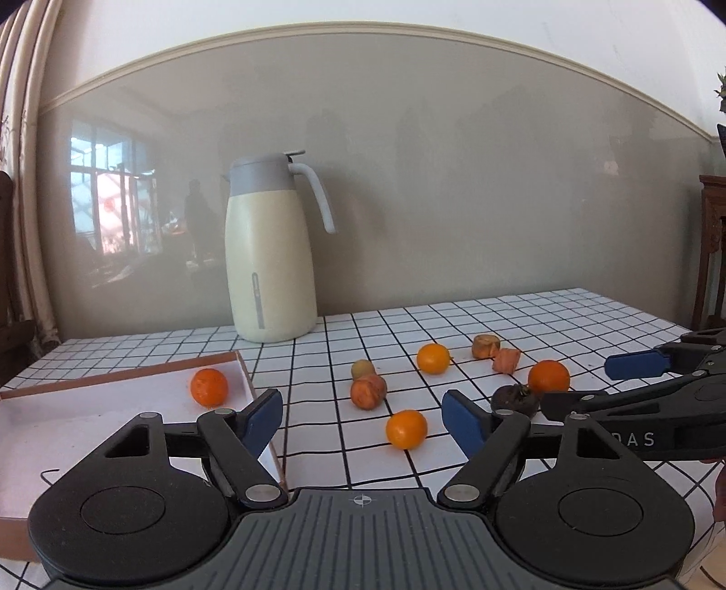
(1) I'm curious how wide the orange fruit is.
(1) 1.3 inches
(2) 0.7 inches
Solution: 1
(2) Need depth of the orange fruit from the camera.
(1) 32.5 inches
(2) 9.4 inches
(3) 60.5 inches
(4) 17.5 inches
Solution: 2
